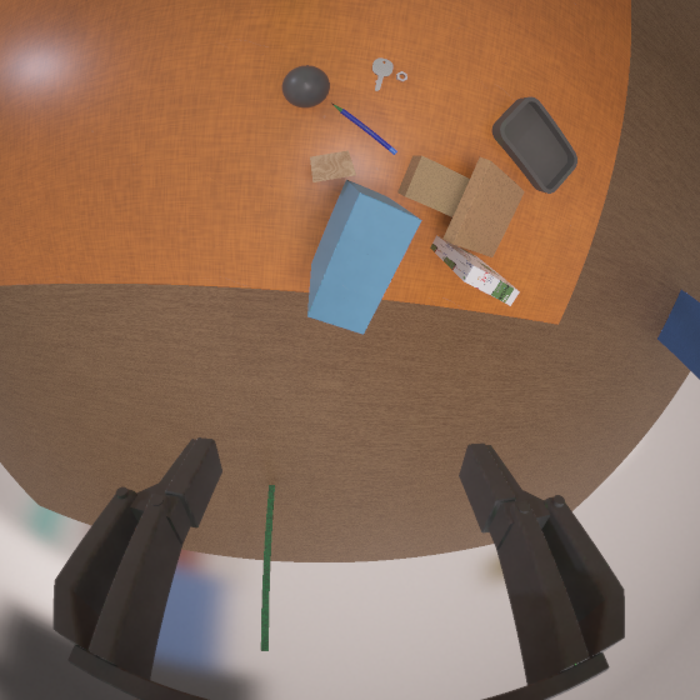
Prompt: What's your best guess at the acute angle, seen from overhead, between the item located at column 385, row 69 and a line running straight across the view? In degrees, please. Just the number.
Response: 77

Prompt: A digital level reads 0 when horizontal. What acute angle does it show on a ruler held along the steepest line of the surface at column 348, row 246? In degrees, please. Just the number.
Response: 0

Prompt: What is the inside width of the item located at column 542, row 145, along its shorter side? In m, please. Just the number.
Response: 0.08

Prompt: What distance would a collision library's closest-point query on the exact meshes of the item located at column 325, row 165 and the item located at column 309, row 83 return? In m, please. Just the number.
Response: 0.07

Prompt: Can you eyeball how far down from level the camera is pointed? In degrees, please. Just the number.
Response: 55

